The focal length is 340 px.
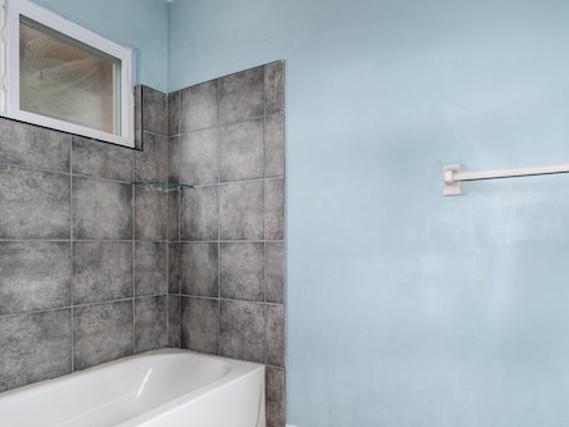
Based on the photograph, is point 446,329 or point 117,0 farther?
point 117,0

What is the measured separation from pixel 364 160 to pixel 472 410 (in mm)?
1102

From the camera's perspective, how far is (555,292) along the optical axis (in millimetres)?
1054

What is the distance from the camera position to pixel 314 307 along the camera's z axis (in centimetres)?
160

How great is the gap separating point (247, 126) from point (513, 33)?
4.13 feet

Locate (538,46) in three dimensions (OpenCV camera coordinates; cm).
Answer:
(91, -59, 114)

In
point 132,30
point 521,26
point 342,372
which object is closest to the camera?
point 521,26

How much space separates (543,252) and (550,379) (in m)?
0.45

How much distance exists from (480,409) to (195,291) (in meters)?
1.57

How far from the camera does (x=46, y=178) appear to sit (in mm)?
1737

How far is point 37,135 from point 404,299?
70.2 inches

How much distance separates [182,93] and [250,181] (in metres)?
0.78

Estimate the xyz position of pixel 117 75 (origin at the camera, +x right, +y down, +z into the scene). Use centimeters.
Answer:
(-93, -78, 216)

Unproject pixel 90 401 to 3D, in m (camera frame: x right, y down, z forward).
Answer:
(-0.92, 0.91, 1.74)

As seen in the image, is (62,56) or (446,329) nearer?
(446,329)

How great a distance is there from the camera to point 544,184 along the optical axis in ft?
3.59

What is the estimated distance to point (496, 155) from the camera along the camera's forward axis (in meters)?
1.20

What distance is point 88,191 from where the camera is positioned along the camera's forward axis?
1874mm

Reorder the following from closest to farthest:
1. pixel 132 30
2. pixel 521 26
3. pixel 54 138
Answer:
1. pixel 521 26
2. pixel 54 138
3. pixel 132 30

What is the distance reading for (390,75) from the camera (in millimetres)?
1452

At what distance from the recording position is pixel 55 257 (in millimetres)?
1742

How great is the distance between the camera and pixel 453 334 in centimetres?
124

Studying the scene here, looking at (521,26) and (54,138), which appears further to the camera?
(54,138)
